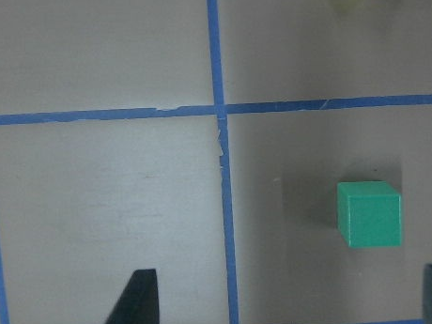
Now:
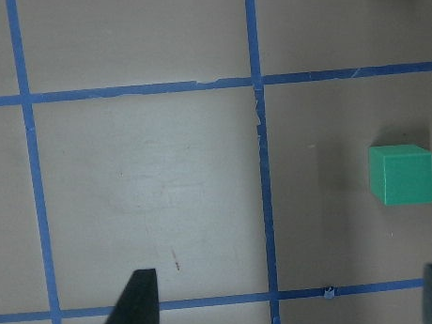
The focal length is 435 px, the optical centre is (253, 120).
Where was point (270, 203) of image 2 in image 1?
[231, 237]
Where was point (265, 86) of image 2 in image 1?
[228, 116]
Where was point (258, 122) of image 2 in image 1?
[221, 152]
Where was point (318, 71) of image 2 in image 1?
[285, 102]
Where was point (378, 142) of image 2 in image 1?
[347, 177]
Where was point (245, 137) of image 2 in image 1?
[207, 168]
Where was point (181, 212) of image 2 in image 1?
[138, 244]
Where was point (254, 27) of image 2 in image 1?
[219, 54]
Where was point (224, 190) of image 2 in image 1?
[184, 222]
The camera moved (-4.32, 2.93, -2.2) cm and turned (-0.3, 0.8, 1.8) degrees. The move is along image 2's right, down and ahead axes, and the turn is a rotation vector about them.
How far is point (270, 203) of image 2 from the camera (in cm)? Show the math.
Same point in image 1: (231, 237)
Lens distortion: small
Without the rotation = (231, 237) rotated by (0.3, -0.8, -1.8) degrees = (229, 235)
Parallax in x = 229 - 270 = -41 px
Pixels from centre = 229 - 253 = -24 px
Depth = (focal length * move right - pixels from centre * move ahead) / parallax = (435 * (-4.32) - (-24) * (-2.2)) / (-41) = (-1879.2 - 52.8) / (-41) = -1932 / (-41) = 47.1 cm
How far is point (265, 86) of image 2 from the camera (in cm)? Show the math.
Same point in image 1: (228, 116)
Lens distortion: small
Without the rotation = (228, 116) rotated by (0.3, -0.8, -1.8) degrees = (222, 115)
Parallax in x = 222 - 265 = -43 px
Pixels from centre = 222 - 253 = -31 px
Depth = (focal length * move right - pixels from centre * move ahead) / parallax = (435 * (-4.32) - (-31) * (-2.2)) / (-43) = (-1879.2 - 68.2) / (-43) = -1947.4 / (-43) = 45.3 cm
